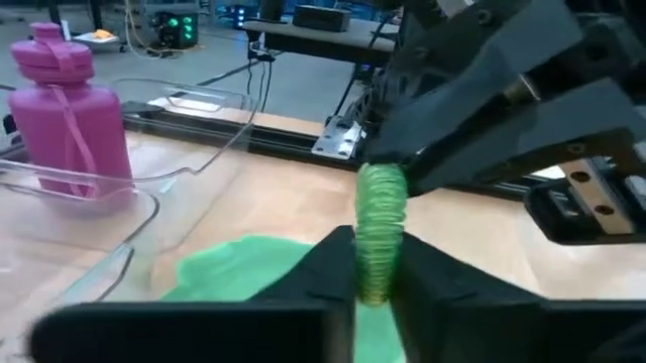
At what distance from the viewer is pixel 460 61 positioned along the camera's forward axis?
13.1 centimetres

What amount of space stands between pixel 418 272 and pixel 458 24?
4.09 inches

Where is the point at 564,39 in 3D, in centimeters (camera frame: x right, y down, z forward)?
(7.3, -4.5, 10.0)

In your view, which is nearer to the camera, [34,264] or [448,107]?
[448,107]

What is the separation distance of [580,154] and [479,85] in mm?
47

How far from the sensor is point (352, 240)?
9.0 centimetres

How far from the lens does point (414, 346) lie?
7.6cm

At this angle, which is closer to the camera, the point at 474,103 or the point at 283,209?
the point at 474,103

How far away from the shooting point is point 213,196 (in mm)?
373

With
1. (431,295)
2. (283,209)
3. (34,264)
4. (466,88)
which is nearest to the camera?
(431,295)

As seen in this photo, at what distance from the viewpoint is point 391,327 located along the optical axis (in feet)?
0.879

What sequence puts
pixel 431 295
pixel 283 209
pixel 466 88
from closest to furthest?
pixel 431 295, pixel 466 88, pixel 283 209

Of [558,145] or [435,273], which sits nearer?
[435,273]

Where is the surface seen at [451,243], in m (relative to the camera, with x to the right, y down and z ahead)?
(0.145, 0.066, 0.377)

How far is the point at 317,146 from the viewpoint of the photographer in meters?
0.495

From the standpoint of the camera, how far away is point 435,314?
63mm

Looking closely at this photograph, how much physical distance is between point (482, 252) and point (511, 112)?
30.1 cm

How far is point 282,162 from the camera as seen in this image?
463 mm

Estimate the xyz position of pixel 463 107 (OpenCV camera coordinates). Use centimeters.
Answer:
(4.3, -2.5, 10.3)

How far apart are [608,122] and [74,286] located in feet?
1.086

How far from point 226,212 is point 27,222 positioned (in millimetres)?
171

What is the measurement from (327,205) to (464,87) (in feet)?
0.992

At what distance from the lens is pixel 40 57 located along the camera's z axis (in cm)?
24.5
